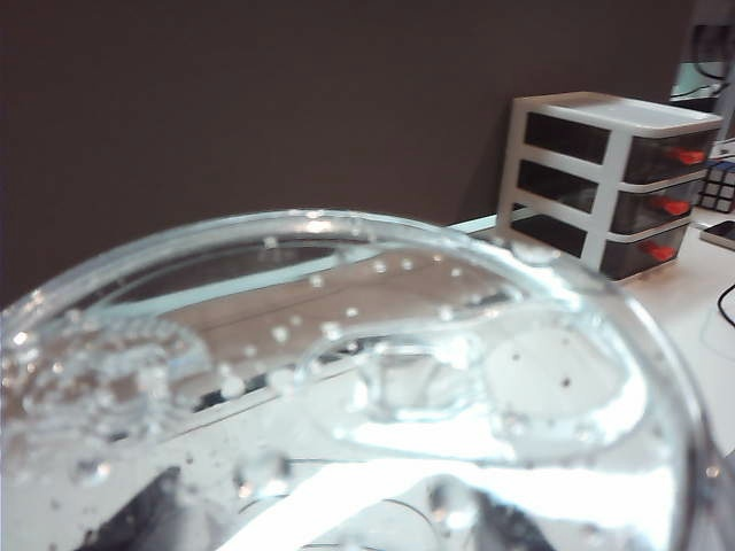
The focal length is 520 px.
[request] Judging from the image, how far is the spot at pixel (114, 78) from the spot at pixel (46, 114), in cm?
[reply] 4.8 centimeters
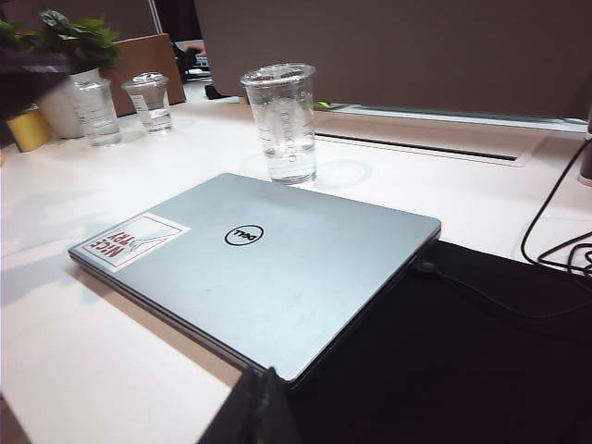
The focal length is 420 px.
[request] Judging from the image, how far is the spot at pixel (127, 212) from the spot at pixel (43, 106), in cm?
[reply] 54.8 centimeters
